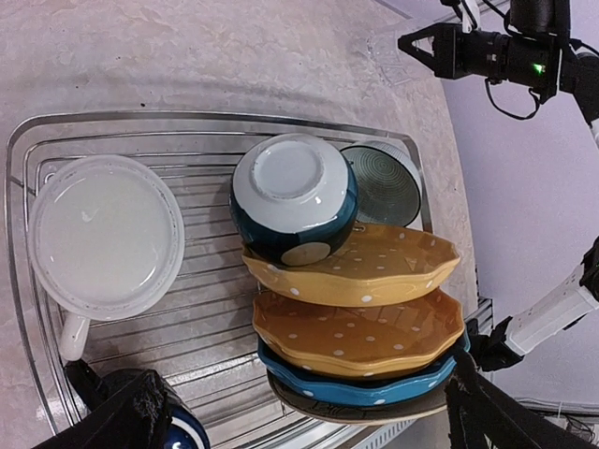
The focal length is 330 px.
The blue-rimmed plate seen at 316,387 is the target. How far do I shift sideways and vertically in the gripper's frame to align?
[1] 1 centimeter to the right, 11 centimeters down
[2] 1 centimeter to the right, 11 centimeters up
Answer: 1
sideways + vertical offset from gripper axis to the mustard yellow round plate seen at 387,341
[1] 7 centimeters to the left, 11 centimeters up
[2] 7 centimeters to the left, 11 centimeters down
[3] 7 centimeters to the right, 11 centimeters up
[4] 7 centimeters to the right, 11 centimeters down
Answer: 4
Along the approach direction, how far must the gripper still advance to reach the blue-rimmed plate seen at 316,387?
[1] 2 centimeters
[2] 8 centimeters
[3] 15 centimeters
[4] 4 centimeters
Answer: 2
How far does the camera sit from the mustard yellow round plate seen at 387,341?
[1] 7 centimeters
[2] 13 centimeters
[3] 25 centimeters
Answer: 3
